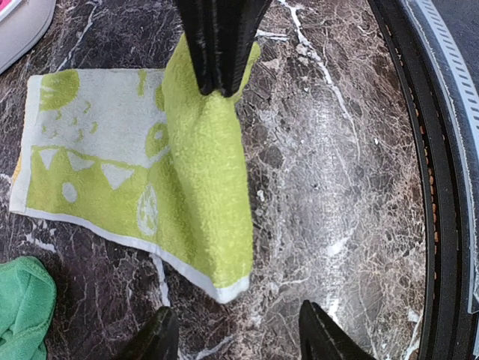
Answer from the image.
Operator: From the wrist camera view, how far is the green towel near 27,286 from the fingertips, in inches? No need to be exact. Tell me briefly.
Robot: 7 in.
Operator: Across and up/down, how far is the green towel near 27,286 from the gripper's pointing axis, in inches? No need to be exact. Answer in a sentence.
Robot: Shift 7 in to the left and 2 in down.
